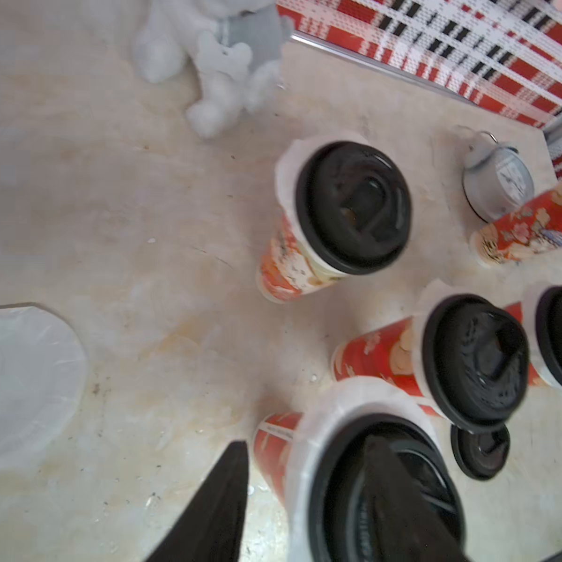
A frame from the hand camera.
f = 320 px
| vertical error from the gripper's centerline to the black lid near column 354, row 207, wrist view | Up 3.4 cm. |
| required lateral move for the black lid near column 354, row 207 | Right. |
